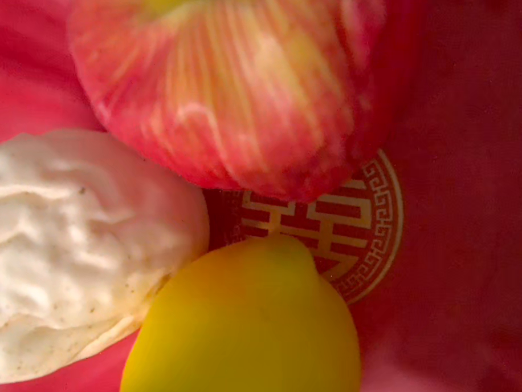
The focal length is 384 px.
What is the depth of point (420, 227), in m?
0.106
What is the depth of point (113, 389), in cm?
15.5
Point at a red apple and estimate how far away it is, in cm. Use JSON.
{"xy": [225, 53], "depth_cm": 5.5}
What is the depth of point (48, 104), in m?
0.138
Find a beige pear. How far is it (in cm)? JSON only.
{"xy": [42, 264], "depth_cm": 9.3}
